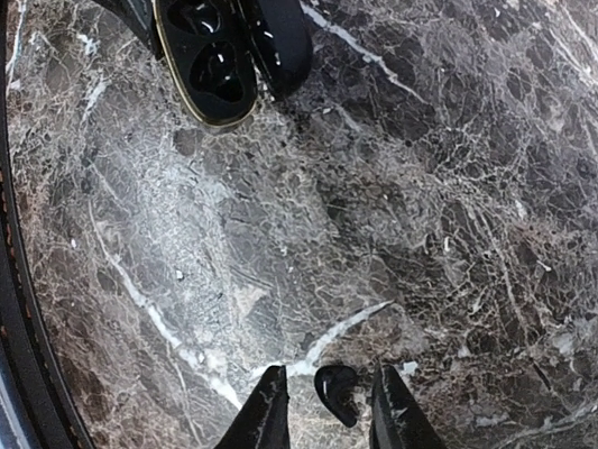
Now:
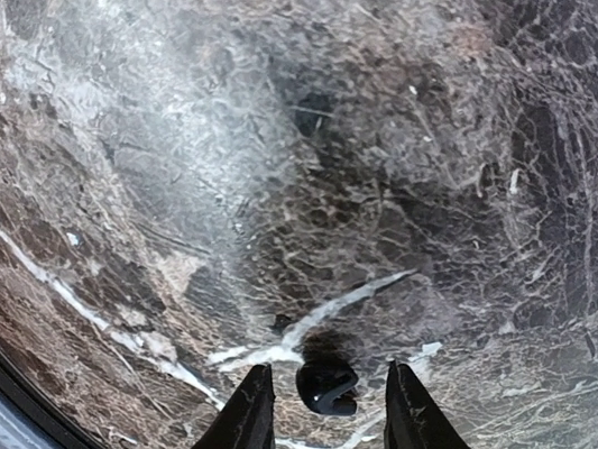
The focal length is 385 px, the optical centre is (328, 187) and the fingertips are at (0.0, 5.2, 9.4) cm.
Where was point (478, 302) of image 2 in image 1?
[438, 327]
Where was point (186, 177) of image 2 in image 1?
[266, 239]
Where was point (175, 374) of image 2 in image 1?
[220, 390]
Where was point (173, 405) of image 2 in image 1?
[207, 427]
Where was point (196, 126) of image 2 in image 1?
[276, 211]
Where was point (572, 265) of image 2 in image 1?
[501, 301]
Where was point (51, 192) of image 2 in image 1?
[174, 242]
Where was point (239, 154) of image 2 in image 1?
[297, 227]
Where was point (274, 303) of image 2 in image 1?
[305, 323]
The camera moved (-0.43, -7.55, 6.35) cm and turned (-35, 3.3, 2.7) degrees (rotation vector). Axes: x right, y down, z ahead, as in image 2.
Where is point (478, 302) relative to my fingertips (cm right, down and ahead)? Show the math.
Same point in image 1: (438, 327)
Lens distortion: large, but it has little effect on this depth
With the camera's turn undone = (438, 327) rotated by (35, -3.3, -2.7) degrees = (412, 79)
Disparity in y = 79 - 302 = -223 px
Pixels from centre = 79 - 187 = -108 px
Depth = (focal length * move down - pixels from centre * move ahead) / disparity = (385 * (-7.55) - (-108) * 6.35) / (-223) = (-2906.75 - (-685.8)) / (-223) = -2220.95 / (-223) = 10.0 cm
Right of the camera ~ 4.2 cm
Down from the camera ~ 3.2 cm
Offset = (right, down, depth) - fingertips = (4.2, 3.2, 10.0) - (0.0, 5.2, 9.4) = (4.2, -2.0, 0.6) cm
Would the fingertips close on that exact spot? maybe
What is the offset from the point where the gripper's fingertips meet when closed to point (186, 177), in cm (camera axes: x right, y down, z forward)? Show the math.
Same point in image 1: (266, 239)
Lens distortion: small
With the camera's turn undone = (266, 239) rotated by (35, -3.3, -2.7) degrees = (231, -9)
Disparity in y = -9 - 177 = -186 px
Pixels from centre = -9 - 187 = -196 px
Depth = (focal length * move down - pixels from centre * move ahead) / disparity = (385 * (-7.55) - (-196) * 6.35) / (-186) = (-2906.75 - (-1244.6)) / (-186) = -1662.15 / (-186) = 8.9 cm
Right of the camera ~ -3.5 cm
Down from the camera ~ -0.2 cm
Offset = (right, down, depth) - fingertips = (-3.5, -0.2, 8.9) - (0.0, 5.2, 9.4) = (-3.5, -5.4, -0.5) cm
Would the fingertips close on that exact spot? no
